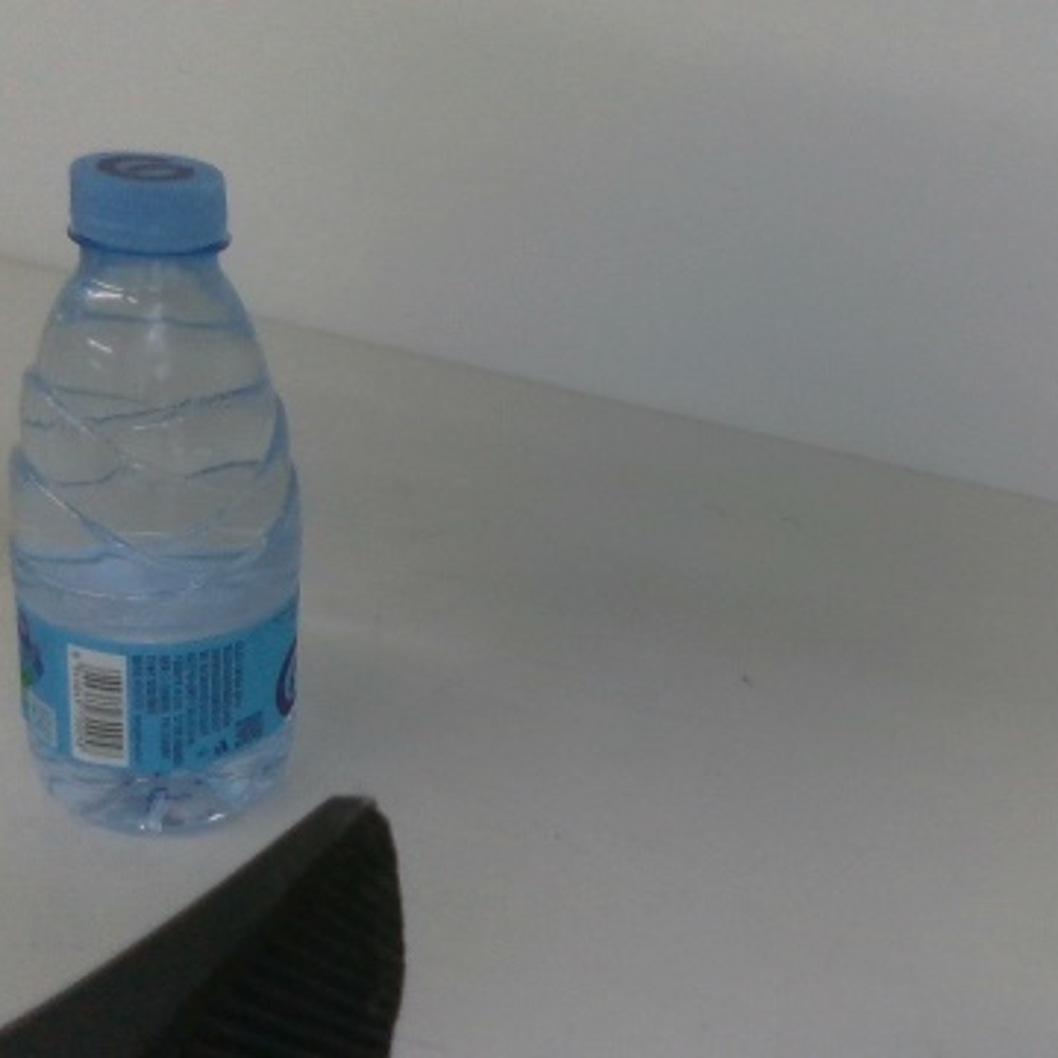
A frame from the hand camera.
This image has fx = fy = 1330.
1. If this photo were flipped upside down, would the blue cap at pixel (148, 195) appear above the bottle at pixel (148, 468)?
no
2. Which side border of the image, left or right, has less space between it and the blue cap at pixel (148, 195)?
left
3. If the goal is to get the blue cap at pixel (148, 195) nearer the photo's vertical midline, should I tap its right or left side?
left
